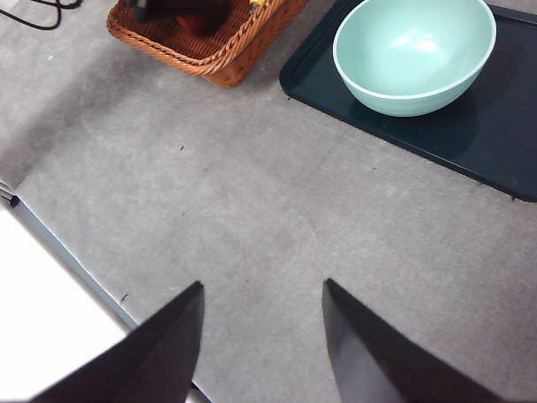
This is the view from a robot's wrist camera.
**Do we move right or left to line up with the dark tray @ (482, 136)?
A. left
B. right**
B.

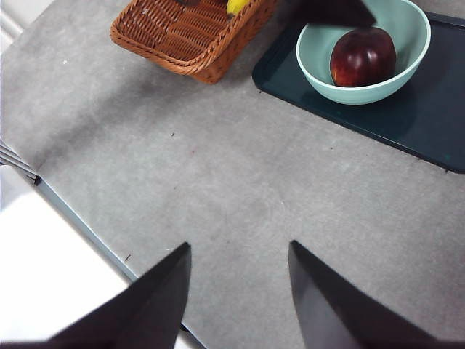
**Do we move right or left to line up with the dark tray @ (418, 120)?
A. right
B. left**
A.

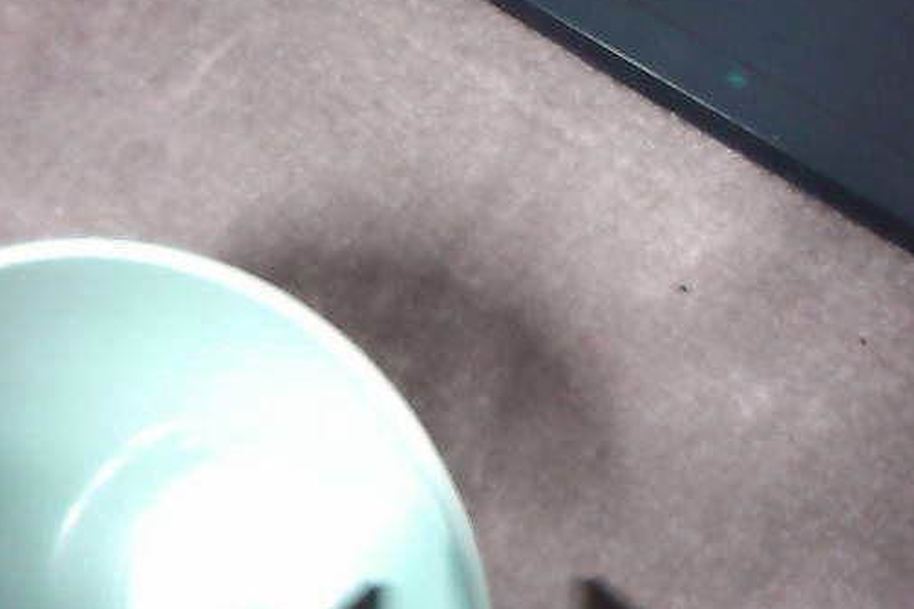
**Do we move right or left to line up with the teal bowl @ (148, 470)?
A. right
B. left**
B.

